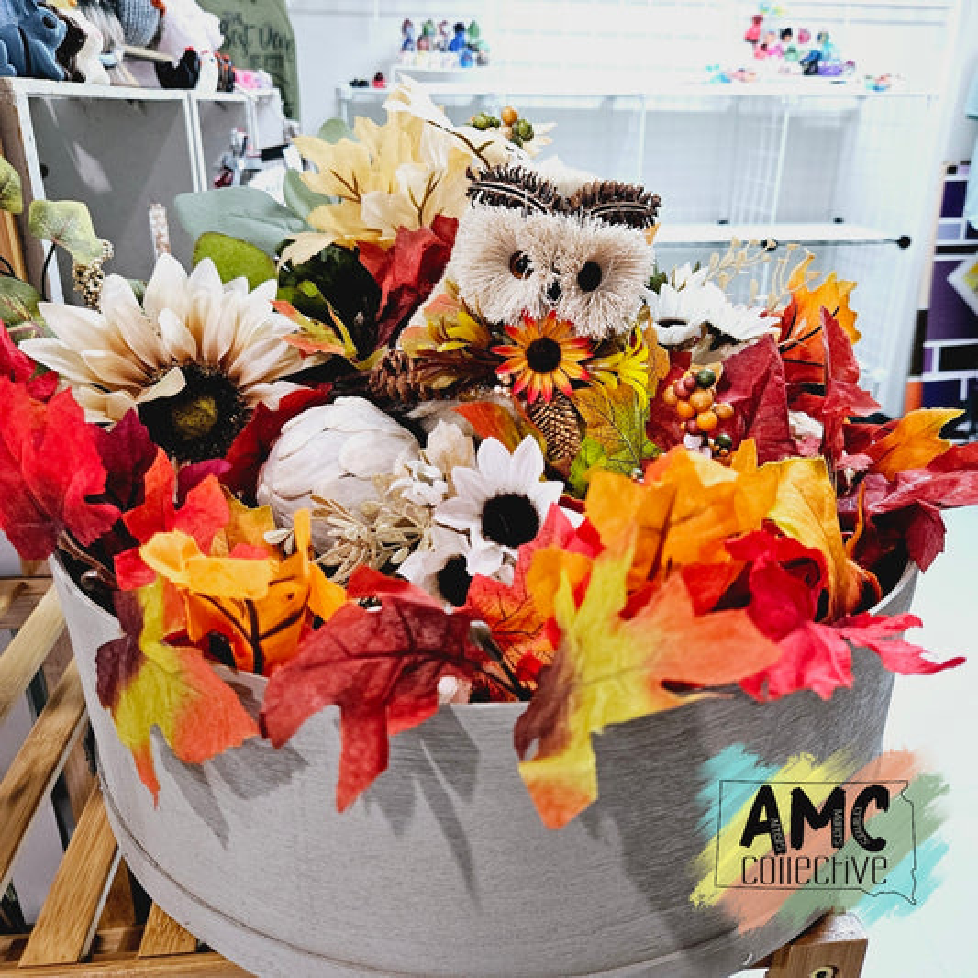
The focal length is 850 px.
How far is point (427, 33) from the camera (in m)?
2.99
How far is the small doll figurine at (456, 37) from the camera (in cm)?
298.2
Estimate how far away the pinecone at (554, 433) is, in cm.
40.2
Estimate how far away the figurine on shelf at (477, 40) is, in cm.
300.6
